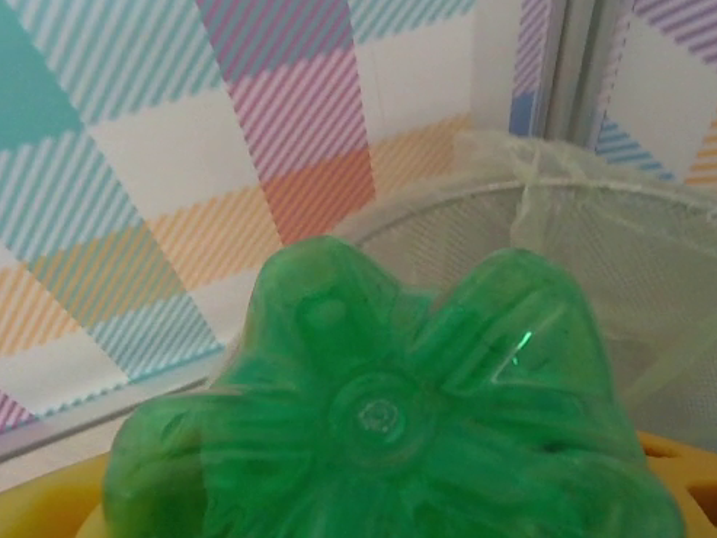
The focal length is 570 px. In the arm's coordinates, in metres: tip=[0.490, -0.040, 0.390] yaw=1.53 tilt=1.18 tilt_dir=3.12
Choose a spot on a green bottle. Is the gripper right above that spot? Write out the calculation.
Green bottle: pixel (396, 419)
Spot straight below the gripper: (397, 461)
Error right in the image ≈ 0.001 m
Error up in the image ≈ -0.007 m (measured parallel to the ground, though from here the point appears above the landing spot)
Image right, in the arm's axes = (cos(yaw), sin(yaw)) = (cos(1.53), sin(1.53)) = (0.041, 0.999)
Image up, in the arm's axes = (-sin(yaw), cos(yaw)) = (-0.999, 0.041)
Move = error right · image right + error up · image up = 0.001 · (0.041, 0.999) + (-0.007) · (-0.999, 0.041) = (0.007, 0.001) m
Target = tip + move = (0.490, -0.040) + (0.007, 0.001) = (0.497, -0.039) m
Distance to move = √(0.007² + 0.001²) = 0.007 m
Lined up (within 0.02 m)? 0.007 < 0.02, so yes
